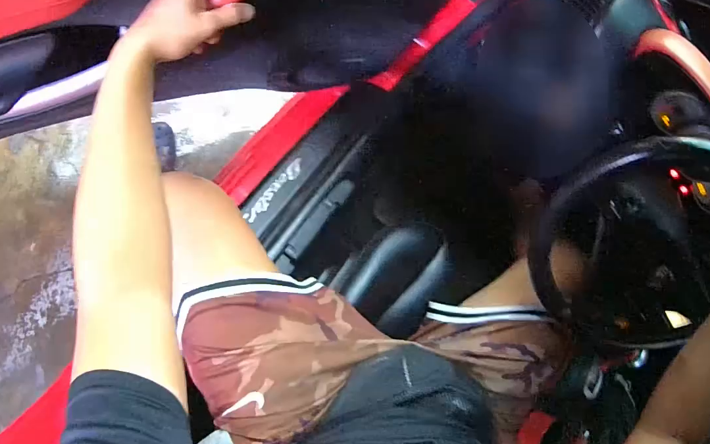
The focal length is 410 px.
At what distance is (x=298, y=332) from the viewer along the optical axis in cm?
48.0

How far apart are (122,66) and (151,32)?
0.141 feet

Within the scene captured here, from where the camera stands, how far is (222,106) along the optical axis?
1427 millimetres

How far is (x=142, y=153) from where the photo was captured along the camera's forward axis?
0.316 metres

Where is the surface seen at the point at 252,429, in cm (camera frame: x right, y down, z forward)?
(-11.7, 23.7, 41.2)

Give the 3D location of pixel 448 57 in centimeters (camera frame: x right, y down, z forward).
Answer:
(19.0, -33.2, 75.9)

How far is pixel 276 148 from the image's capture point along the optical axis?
0.764 m

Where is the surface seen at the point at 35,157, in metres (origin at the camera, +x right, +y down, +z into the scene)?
(-0.829, -0.166, 0.803)

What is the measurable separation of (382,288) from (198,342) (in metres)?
0.332

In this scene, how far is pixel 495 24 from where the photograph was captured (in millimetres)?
628

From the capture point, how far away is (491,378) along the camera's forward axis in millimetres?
538

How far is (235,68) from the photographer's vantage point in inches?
21.06

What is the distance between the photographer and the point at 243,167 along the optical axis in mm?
750

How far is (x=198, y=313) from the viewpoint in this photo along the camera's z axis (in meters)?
0.443
